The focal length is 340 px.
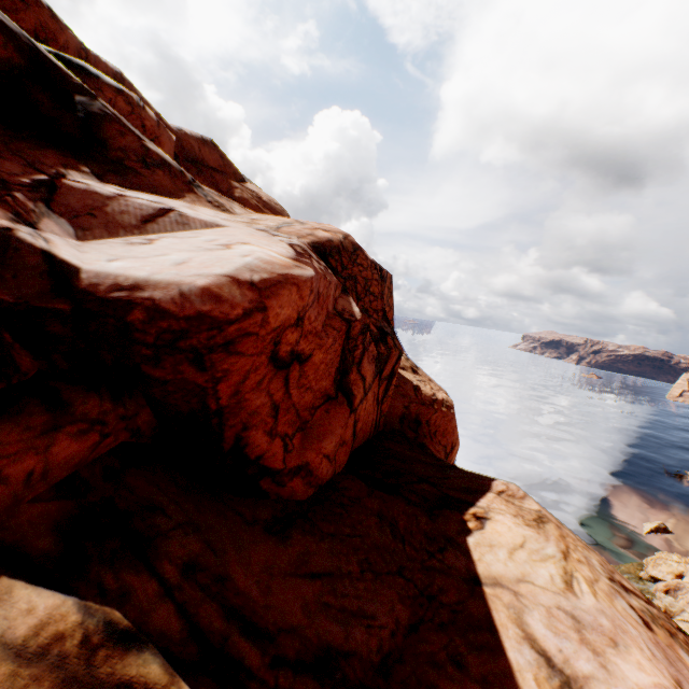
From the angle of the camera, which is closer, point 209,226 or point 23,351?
point 23,351

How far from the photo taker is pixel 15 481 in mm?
4613

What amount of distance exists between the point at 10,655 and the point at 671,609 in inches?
1402

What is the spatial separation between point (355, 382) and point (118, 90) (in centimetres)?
1584

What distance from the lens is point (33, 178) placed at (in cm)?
793

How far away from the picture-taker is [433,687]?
5594 mm

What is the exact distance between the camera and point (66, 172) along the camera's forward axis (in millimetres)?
8992

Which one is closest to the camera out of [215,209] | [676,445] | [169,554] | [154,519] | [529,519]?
[169,554]

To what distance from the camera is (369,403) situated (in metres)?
12.2

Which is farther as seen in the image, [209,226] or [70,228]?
[209,226]

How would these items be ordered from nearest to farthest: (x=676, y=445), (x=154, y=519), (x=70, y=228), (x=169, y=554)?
1. (x=169, y=554)
2. (x=154, y=519)
3. (x=70, y=228)
4. (x=676, y=445)

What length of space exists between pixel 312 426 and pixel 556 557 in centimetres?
651

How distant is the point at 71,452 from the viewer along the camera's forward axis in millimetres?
5309

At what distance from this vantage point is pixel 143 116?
15.8 m

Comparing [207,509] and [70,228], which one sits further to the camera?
[70,228]

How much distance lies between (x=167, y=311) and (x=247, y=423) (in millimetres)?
2867

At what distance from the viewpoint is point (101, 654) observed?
12.5ft

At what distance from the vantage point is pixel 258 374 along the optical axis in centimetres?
732

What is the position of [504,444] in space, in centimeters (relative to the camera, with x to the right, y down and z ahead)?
(2713, 1690, 5847)

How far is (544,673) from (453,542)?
107 inches

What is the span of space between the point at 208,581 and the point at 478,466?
4983 cm

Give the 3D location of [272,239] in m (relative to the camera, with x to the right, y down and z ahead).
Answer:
(-2.16, -3.17, 10.40)

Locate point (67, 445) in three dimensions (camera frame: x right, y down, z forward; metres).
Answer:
(-4.19, 1.52, 5.20)
